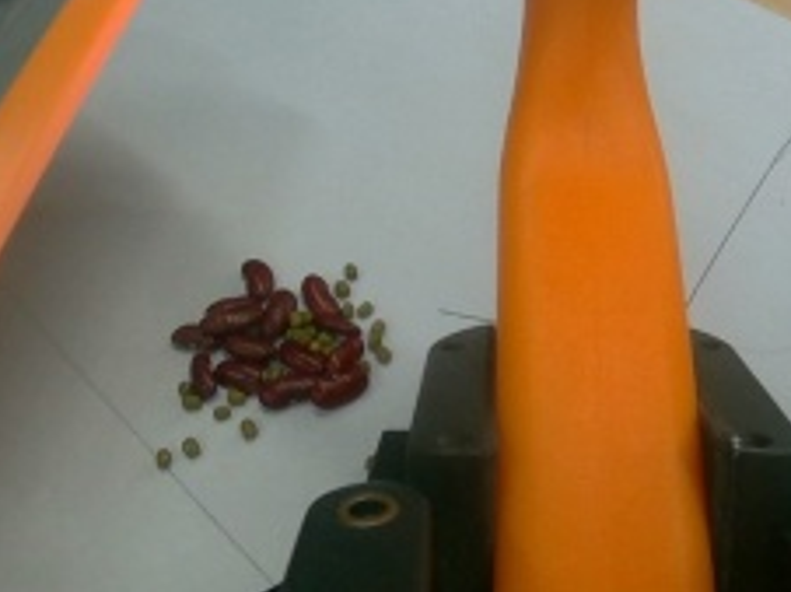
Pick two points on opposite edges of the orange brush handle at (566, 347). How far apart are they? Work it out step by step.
Physical span ≈ 2.2 cm
Edge pixels: (499, 350), (688, 344)
Span in pixels = √((688 − 499)² + (350 − 344)²) = 189 px
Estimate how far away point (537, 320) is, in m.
0.09
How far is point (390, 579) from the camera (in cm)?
6.2
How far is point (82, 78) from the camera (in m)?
0.19
